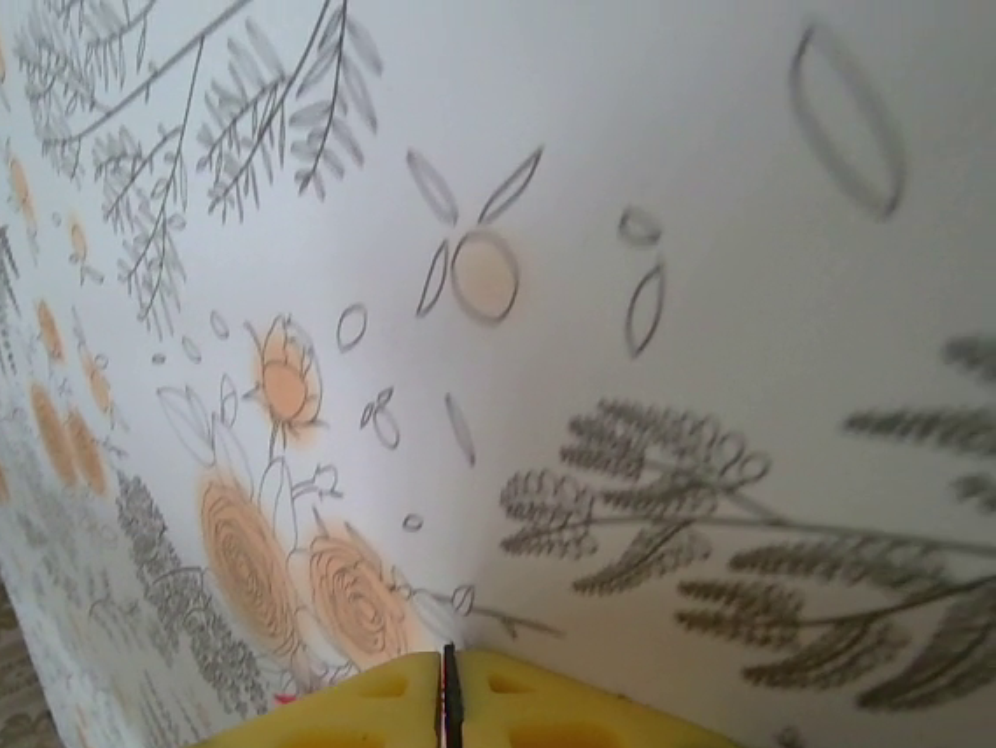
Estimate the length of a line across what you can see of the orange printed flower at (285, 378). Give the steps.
Real size: about 1.8 cm
Opposite edges: (272, 324), (300, 438)
Size in pixels = sqrt((300 - 272)^2 + (438 - 324)^2) = 117 px
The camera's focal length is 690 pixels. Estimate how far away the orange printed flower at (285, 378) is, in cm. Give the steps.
Depth = focal length * real size / size in pixels = 690 * 1.8 / 117 = 10.6 cm
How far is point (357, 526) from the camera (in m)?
0.105
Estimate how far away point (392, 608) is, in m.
0.104
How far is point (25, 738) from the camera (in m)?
0.661
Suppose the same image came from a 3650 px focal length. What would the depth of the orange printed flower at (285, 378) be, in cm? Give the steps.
Depth = focal length * real size / size in pixels = 3650 * 1.8 / 117 = 56.2 cm
